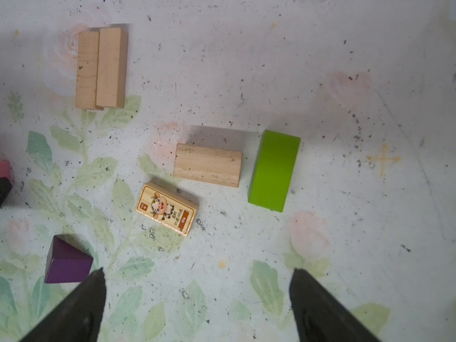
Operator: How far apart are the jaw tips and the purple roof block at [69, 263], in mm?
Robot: ~209 mm.
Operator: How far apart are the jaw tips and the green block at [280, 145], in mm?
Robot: ~126 mm.
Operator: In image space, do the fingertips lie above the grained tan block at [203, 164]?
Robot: No.
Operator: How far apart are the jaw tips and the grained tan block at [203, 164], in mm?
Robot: ~111 mm.
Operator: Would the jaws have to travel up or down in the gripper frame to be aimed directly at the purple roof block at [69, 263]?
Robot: Down.
